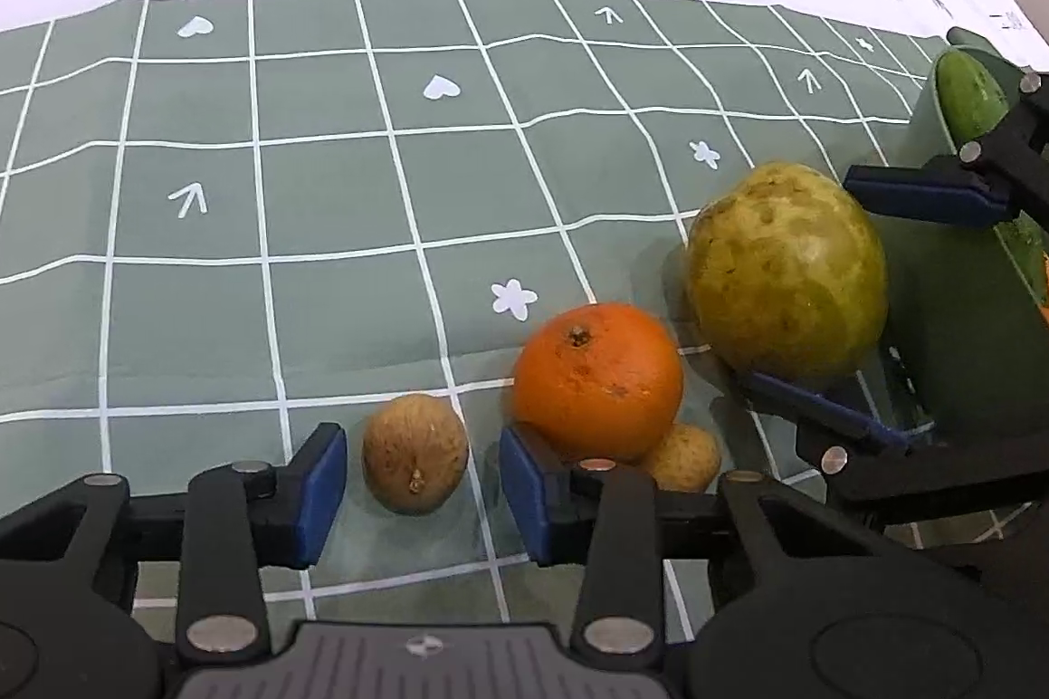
Vertical direction in the photo, the cloth at (x=147, y=215) to the small brown fruit at (x=414, y=453): down.
For the cucumber to get to the small brown fruit at (x=414, y=453), it must be dragged across the image to the left.
In this photo, the way the cloth at (x=147, y=215) must go, left or right, to reach the green bowl at (x=964, y=325) is right.
the on-screen vertical direction for getting the cucumber to the cloth at (x=147, y=215) is down
The way the green bowl at (x=964, y=325) must go, vertically in the frame, to land at the cloth at (x=147, y=215) is up.
